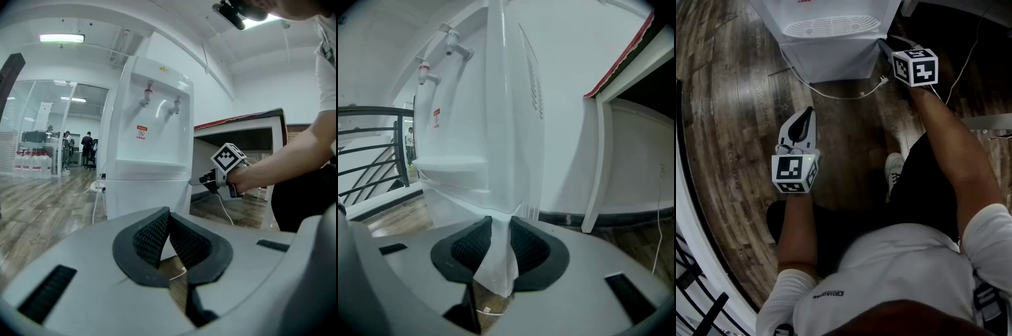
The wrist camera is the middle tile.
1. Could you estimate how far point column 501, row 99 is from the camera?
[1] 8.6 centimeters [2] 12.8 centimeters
[1]
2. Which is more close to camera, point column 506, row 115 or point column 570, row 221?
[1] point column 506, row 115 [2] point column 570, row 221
[1]
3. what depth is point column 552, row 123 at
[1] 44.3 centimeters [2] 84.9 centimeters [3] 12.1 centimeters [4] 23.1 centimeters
[1]
